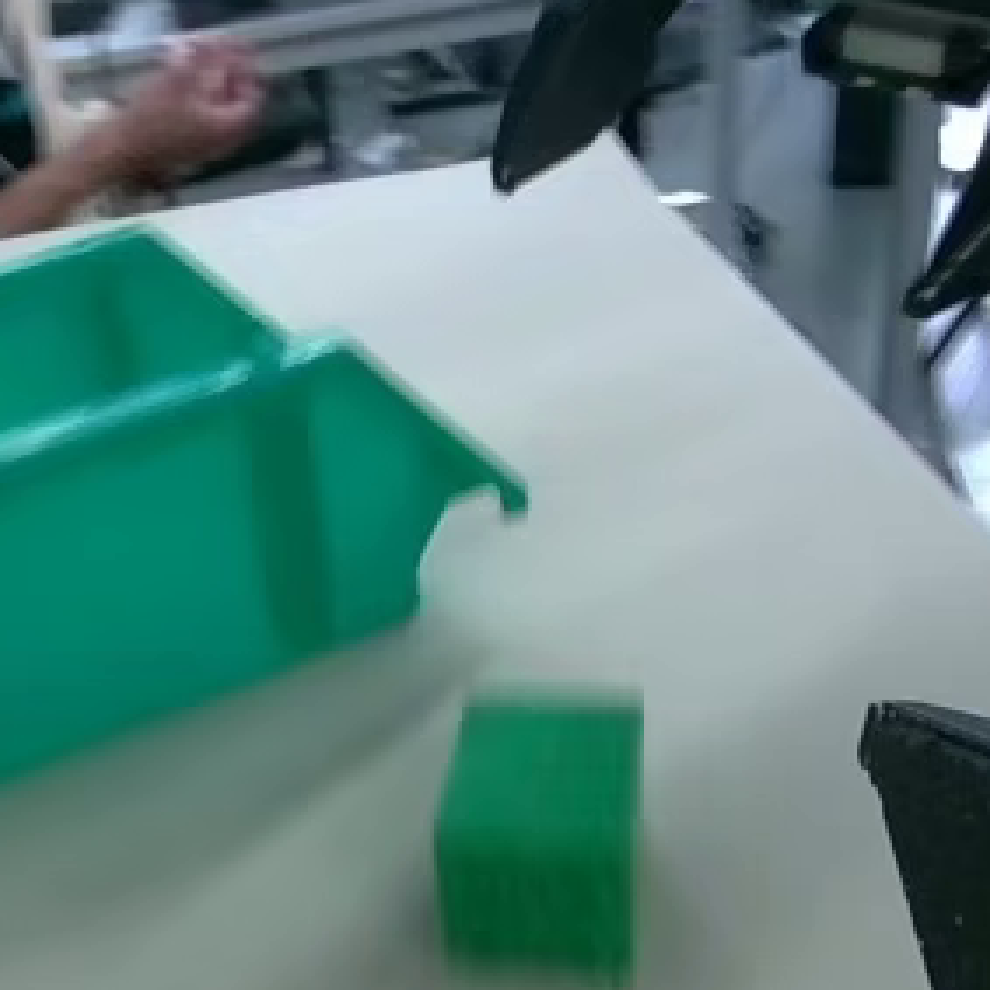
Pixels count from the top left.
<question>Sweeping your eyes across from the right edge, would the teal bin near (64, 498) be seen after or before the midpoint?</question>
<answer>after</answer>
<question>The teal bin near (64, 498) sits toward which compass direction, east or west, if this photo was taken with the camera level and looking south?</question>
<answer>east</answer>
